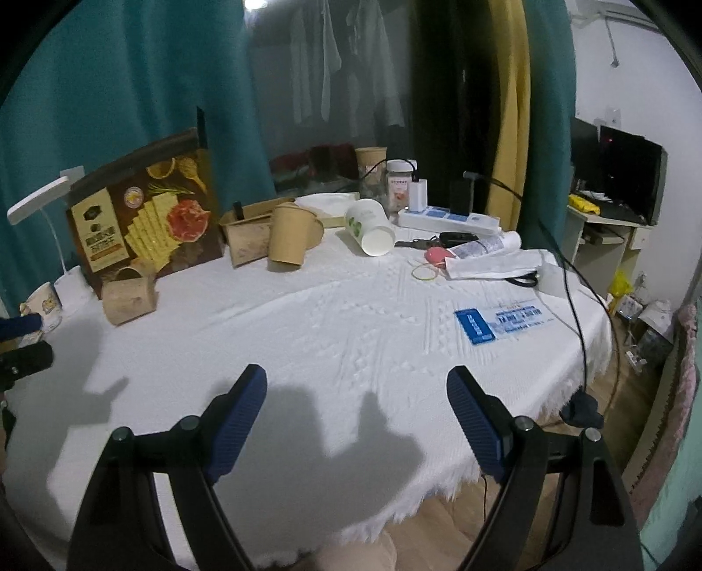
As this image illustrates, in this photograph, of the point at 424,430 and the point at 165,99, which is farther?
the point at 165,99

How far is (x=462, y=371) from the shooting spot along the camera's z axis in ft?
0.34

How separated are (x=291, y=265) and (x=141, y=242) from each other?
1.040ft

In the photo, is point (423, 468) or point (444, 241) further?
point (444, 241)

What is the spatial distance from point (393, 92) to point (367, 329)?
122.0 cm

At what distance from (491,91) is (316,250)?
0.87m

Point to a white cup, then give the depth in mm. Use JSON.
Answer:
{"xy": [369, 226], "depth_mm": 387}

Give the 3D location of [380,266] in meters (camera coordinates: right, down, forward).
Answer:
(0.037, -0.039, 0.387)

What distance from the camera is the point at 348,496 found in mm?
144

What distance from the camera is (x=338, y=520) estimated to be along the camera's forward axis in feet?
0.43

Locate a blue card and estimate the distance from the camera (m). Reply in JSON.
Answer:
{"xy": [500, 321], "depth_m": 0.268}

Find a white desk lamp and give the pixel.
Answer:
(37, 204)

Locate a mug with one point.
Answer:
(44, 303)

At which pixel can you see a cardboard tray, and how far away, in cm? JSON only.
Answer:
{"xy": [246, 233], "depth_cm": 40.8}

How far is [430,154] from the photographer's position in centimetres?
101.9

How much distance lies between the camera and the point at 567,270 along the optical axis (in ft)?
0.94

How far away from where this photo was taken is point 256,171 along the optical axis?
0.52 m

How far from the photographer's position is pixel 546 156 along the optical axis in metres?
0.63

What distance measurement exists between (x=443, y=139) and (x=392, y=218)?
66.6cm

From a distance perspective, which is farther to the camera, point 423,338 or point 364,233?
point 364,233

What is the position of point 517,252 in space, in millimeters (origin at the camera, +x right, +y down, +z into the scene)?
(244, -62, 349)

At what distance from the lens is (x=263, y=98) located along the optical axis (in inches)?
24.98
